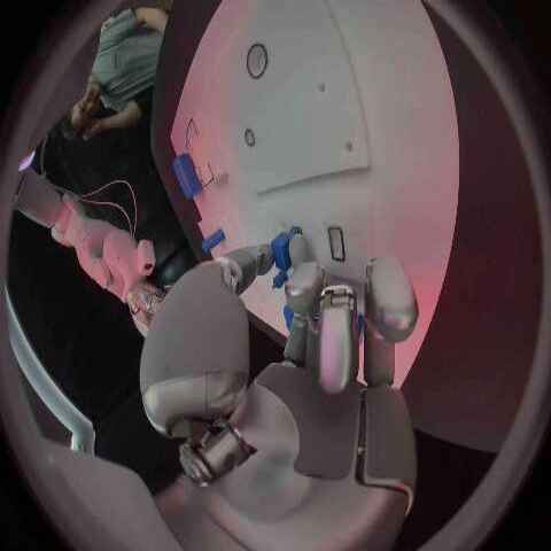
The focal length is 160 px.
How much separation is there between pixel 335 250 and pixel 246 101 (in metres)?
0.120

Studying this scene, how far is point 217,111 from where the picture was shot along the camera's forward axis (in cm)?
11.9

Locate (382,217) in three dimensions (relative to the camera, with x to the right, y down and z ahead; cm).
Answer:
(6.6, -3.0, 8.3)

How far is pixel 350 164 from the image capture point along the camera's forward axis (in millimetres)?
75

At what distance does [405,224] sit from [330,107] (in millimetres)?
70

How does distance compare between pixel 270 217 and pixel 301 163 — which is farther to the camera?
pixel 270 217

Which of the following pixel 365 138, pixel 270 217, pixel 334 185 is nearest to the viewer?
pixel 365 138

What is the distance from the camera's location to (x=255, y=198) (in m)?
0.156

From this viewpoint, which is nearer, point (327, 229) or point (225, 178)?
point (327, 229)

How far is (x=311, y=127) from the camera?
78mm

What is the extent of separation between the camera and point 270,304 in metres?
0.286

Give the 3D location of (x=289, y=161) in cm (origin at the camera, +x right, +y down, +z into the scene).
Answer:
(0.9, -6.6, 10.1)

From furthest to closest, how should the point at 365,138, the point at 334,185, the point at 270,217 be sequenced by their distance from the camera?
the point at 270,217 > the point at 334,185 > the point at 365,138

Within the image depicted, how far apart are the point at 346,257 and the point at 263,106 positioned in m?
0.110

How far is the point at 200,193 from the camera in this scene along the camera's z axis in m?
0.255

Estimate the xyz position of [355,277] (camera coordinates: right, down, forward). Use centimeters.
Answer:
(6.1, 0.1, 11.4)

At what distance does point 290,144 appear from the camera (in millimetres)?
93

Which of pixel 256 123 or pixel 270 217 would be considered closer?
pixel 256 123

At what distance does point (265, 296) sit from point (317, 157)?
219mm

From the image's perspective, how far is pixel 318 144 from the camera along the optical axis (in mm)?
81

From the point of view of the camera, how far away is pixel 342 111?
2.45 inches

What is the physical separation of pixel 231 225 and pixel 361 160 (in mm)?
188

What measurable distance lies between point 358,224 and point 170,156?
0.430 meters
